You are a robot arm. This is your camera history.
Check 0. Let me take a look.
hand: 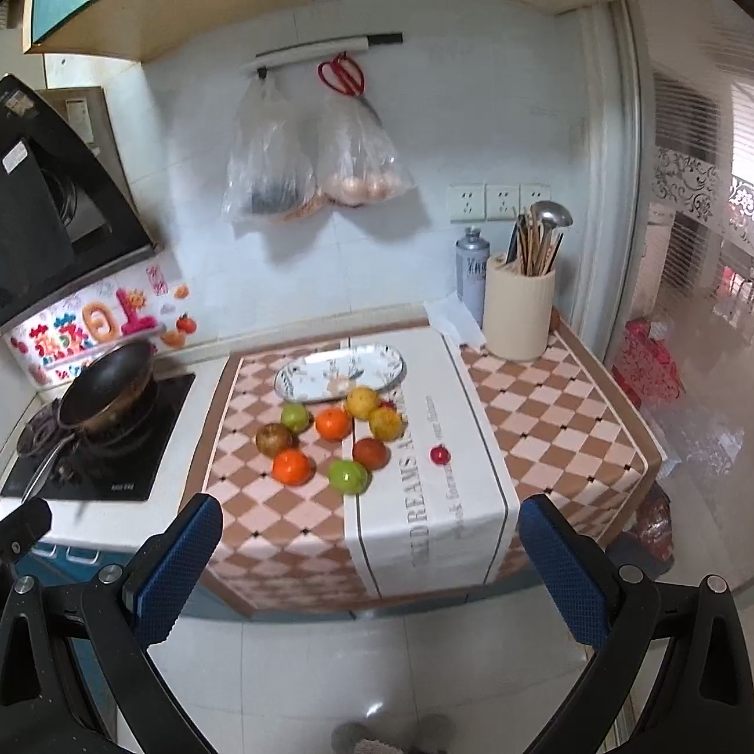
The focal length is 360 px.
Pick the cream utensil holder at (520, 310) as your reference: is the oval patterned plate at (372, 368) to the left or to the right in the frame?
Left.
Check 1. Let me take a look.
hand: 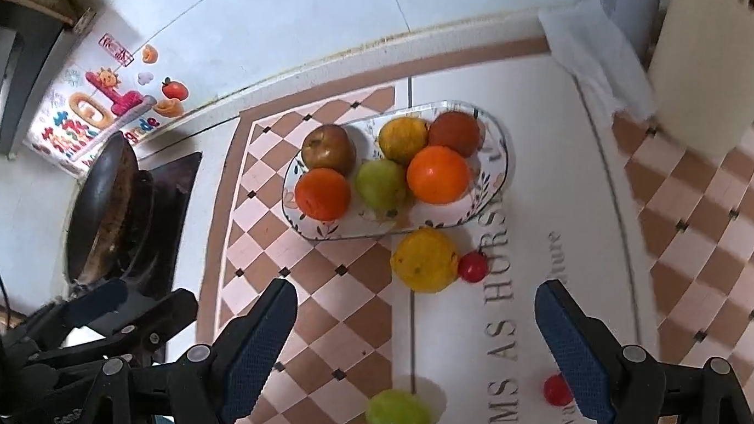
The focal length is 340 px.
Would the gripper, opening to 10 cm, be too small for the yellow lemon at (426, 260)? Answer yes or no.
No.
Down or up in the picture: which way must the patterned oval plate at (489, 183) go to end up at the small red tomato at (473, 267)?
Down.
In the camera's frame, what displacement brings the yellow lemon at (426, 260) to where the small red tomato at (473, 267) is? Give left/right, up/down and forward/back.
4.6 cm to the right; 1.1 cm down; 2.0 cm forward.
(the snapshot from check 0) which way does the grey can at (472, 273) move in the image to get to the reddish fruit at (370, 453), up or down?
Down.
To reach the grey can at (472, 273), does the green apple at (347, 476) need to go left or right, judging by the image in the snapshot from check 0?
Right.
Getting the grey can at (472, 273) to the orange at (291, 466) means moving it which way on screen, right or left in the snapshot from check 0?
Left.
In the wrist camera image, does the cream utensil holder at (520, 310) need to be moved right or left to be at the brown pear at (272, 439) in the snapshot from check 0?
Left.
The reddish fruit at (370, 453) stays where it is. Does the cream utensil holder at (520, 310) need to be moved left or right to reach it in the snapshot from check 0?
Left.
